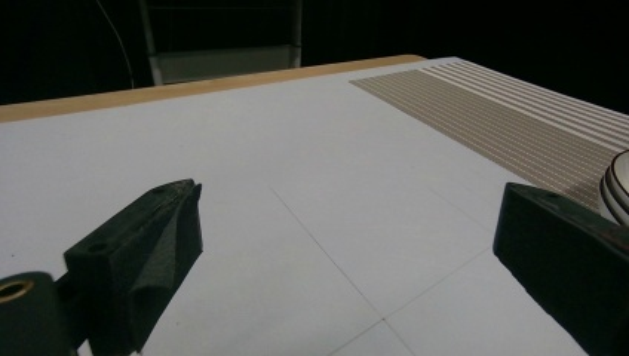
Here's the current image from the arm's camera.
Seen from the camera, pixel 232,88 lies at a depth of 17.2 in.
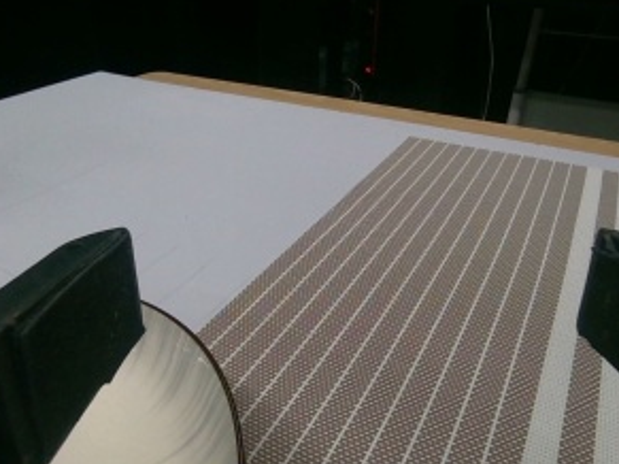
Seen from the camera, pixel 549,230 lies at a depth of 11.3 in.
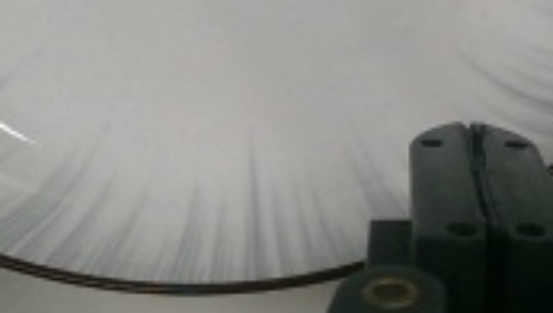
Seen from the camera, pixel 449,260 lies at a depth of 3.0 in.
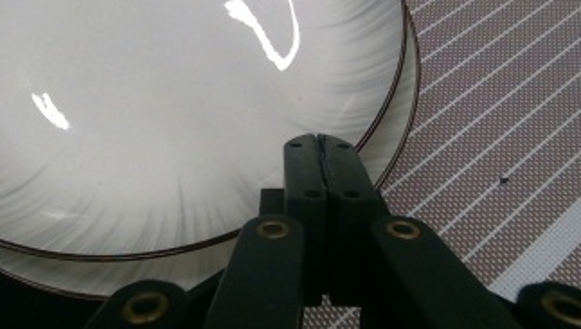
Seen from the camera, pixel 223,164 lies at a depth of 6.3 in.
